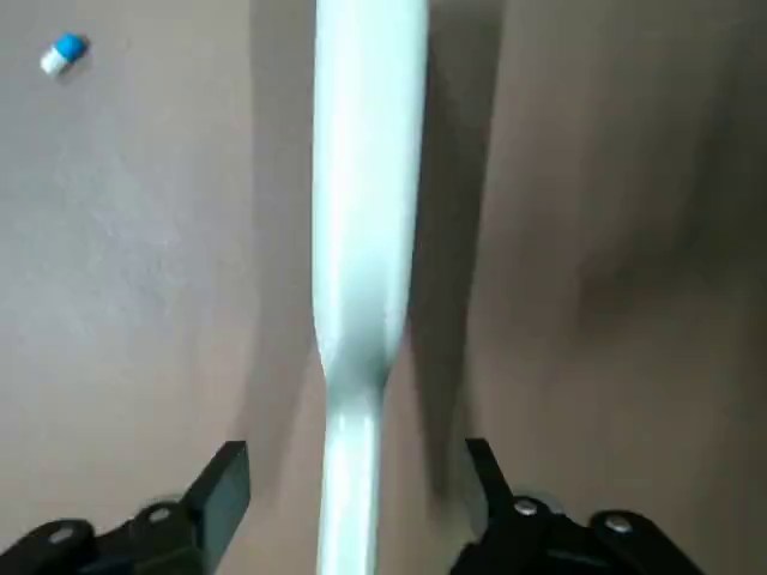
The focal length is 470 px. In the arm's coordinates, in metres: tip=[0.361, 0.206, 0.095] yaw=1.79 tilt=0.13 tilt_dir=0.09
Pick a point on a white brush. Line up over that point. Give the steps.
White brush: at (372, 41)
Spot straight below the gripper: (363, 423)
Gap right in the picture ≈ 0.005 m
Gap up in the picture ≈ 0.131 m
Picture right, in the arm's axes = (cos(yaw), sin(yaw)) = (cos(1.79), sin(1.79)) = (-0.217, 0.976)
Picture up, in the arm's axes = (-sin(yaw), cos(yaw)) = (-0.976, -0.217)
Move = gap right × picture right + gap up × picture up = 0.005 × (-0.217, 0.976) + 0.131 × (-0.976, -0.217) = (-0.129, -0.024) m
New position = tip + move = (0.361, 0.206) + (-0.129, -0.024) = (0.232, 0.182) m
Length of the move = √((-0.129)² + (-0.024)²) = 0.131 m
Lined up to begin with (within 0.02 m)? 0.131 ≥ 0.02, so no
